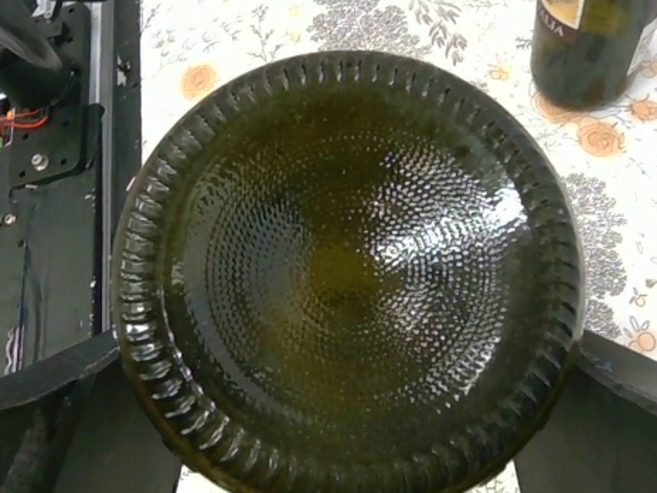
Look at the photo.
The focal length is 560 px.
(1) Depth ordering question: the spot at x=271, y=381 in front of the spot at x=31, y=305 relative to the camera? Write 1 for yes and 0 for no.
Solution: 1
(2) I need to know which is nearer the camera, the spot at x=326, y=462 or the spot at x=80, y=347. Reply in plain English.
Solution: It's the spot at x=326, y=462.
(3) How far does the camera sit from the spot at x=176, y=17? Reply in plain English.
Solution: Estimated at 52.5 cm.
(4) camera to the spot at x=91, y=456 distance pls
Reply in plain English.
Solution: The depth is 8.6 cm.
